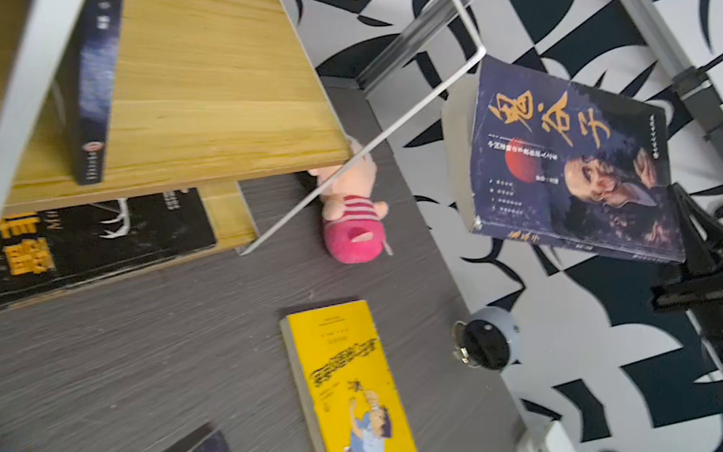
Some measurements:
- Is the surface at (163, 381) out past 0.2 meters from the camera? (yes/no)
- Yes
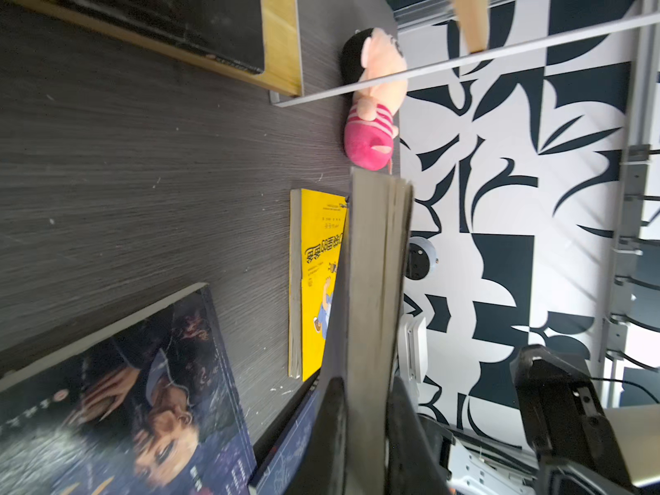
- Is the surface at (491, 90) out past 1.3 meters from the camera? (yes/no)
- No
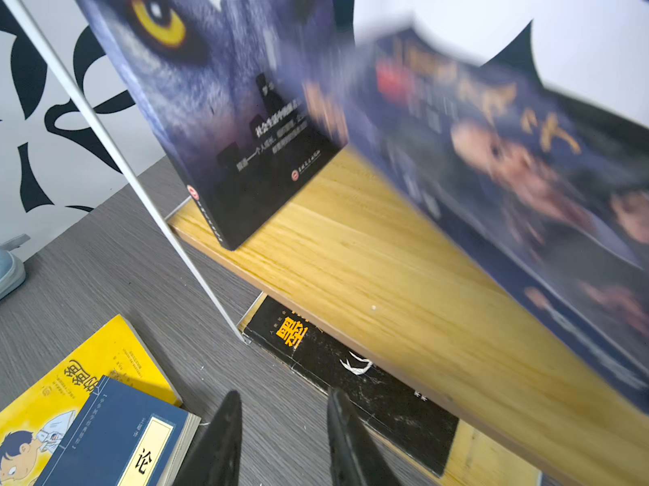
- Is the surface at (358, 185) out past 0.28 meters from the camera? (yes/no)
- No
